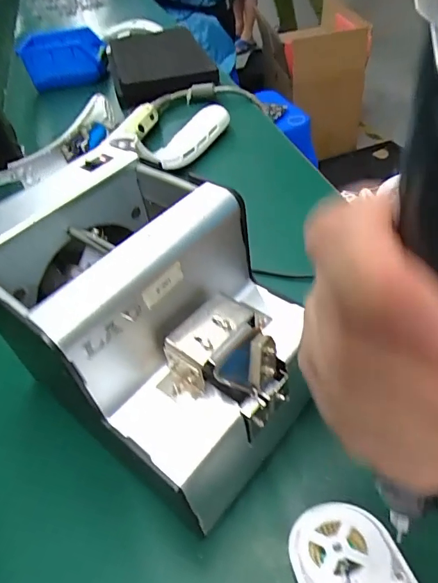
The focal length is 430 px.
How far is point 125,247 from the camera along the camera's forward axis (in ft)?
0.690

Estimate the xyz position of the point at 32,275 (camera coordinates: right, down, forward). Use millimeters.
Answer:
(-109, -10, 253)

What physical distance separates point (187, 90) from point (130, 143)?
0.839ft

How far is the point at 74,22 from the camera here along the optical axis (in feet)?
3.870

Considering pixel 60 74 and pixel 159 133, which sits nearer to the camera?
pixel 159 133

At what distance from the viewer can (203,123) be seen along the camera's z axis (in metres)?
0.568

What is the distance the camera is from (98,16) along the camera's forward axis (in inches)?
48.83

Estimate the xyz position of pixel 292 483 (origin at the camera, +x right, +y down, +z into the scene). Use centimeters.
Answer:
(4.6, 12.0, 26.9)

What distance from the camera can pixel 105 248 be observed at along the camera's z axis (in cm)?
25.0

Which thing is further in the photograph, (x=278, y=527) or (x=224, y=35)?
(x=224, y=35)

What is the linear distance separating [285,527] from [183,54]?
74.7 cm

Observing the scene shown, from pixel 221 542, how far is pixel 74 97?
78.7 centimetres

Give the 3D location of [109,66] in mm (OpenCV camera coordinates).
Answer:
(-207, -428, 822)

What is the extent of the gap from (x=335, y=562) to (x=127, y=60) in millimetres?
852

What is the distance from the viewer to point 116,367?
0.703 feet

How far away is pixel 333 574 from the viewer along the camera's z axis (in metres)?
0.204

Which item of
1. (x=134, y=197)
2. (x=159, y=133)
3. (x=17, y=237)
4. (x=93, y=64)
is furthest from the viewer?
(x=93, y=64)

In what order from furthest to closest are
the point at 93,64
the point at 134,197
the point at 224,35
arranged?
the point at 224,35 > the point at 93,64 > the point at 134,197

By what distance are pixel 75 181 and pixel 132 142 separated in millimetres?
227

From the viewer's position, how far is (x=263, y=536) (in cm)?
25.4

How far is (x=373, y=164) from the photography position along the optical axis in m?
1.846

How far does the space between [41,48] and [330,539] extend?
863 millimetres

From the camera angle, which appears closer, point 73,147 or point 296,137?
point 73,147
